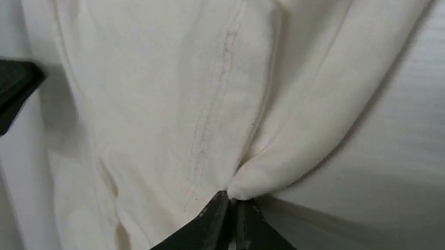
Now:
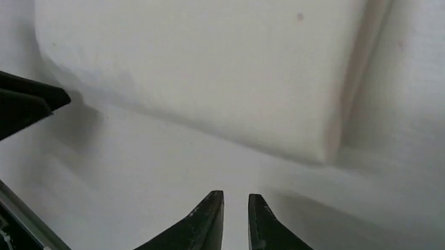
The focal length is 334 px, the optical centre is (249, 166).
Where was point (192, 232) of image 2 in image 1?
on the gripper
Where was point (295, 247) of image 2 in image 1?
on the gripper
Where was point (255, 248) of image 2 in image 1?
on the gripper
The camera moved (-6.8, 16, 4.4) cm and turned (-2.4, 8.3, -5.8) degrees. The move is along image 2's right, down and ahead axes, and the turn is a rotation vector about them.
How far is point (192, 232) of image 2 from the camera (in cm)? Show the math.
In image 1: it moves with the camera, so can't triangulate
Depth by eye ≈ 9.8 cm
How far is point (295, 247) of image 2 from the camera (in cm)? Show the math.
In image 1: it moves with the camera, so can't triangulate
Depth by eye ≈ 8.8 cm
